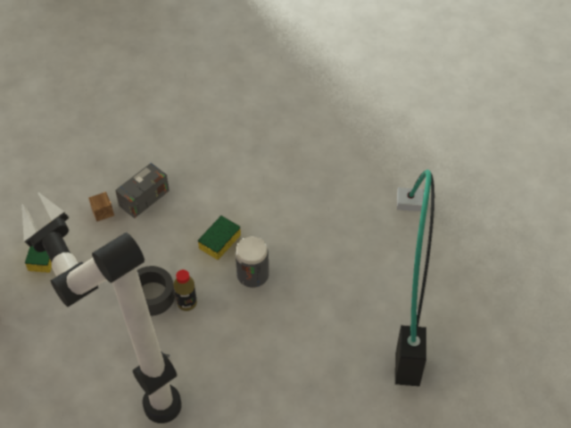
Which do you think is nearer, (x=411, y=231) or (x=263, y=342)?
(x=263, y=342)

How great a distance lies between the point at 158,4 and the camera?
285.7cm

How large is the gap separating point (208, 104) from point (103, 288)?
639 millimetres

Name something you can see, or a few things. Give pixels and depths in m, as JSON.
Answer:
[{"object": "jar", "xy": [252, 261], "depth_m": 2.158}, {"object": "sponge", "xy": [219, 237], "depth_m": 2.290}]

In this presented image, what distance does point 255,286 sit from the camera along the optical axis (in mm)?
2239

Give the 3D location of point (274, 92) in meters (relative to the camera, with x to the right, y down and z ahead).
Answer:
(-0.031, -0.341, 2.635)

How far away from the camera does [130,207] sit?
2.337 m

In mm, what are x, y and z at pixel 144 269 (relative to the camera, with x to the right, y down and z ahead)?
(-334, 132, 2221)

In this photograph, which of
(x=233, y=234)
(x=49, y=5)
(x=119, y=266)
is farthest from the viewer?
(x=49, y=5)

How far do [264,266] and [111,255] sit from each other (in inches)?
24.81

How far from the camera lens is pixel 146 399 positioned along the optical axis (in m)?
2.036

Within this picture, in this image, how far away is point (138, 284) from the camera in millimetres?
1700

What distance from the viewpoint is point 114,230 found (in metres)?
2.349

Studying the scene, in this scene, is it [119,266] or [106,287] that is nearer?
[119,266]

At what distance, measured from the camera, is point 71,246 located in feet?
7.610

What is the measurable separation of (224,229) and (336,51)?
2.399 ft

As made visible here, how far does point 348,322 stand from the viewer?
219.0cm

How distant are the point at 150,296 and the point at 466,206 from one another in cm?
82.5
